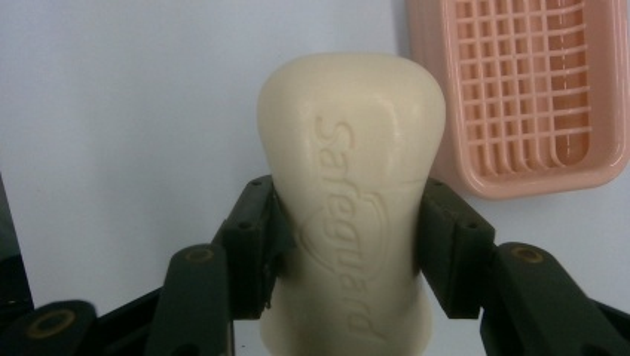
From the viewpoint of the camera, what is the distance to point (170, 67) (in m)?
0.160

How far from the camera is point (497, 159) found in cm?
17.0

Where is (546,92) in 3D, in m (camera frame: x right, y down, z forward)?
(0.118, -0.043, 0.163)

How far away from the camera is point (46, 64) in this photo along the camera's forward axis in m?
0.156

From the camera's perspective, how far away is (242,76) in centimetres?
16.3

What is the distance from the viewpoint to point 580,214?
0.188 metres

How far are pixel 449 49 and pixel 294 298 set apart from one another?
4.58 inches

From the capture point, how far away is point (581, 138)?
0.162 metres

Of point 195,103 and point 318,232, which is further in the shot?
point 195,103

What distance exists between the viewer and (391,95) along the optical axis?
3.10 inches

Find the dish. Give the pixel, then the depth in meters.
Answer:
(520,89), 0.166 meters

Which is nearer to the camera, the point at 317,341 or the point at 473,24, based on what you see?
the point at 317,341

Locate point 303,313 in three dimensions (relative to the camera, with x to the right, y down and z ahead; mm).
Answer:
(-3, 37, 88)

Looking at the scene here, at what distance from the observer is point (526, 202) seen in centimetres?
18.4

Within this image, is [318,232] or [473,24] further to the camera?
[473,24]

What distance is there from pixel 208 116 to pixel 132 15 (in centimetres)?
6.0

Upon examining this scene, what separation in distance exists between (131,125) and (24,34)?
6.4cm

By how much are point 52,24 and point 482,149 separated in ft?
0.731
